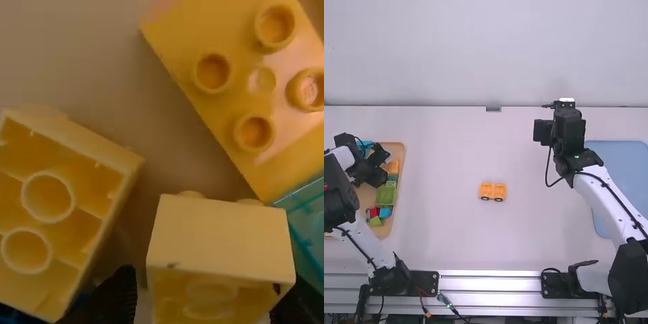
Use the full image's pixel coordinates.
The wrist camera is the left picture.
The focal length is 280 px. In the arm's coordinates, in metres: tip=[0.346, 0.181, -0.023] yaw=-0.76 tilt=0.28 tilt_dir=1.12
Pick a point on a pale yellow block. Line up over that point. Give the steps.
Pale yellow block: pixel (220, 242)
Where the gripper would land: (202, 278)
Error right in the image ~ 0.007 m
Error up in the image ~ 0.025 m
Image right, in the arm's axes = (cos(yaw), sin(yaw)) = (cos(-0.76), sin(-0.76)) = (0.725, -0.689)
Image up, in the arm's axes = (-sin(yaw), cos(yaw)) = (0.689, 0.725)
Move = error right * image right + error up * image up = 0.007 * (0.725, -0.689) + 0.025 * (0.689, 0.725) = (0.022, 0.013) m
Target = tip + move = (0.346, 0.181) + (0.022, 0.013) = (0.368, 0.194) m
Distance to move = sqrt(0.022**2 + 0.013**2) = 0.026 m
Lined up before the move (within 0.02 m)? 0.026 >= 0.02, so no
